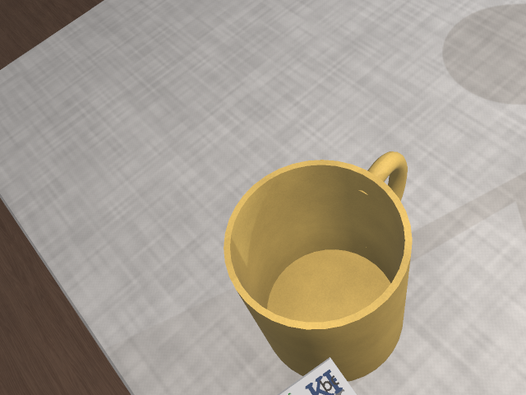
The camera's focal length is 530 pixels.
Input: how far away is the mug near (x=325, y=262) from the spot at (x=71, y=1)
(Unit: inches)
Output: 83.7 in.
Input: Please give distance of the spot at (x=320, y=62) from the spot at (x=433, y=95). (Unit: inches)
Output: 3.7 in.
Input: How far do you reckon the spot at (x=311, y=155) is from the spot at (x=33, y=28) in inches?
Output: 80.0 in.
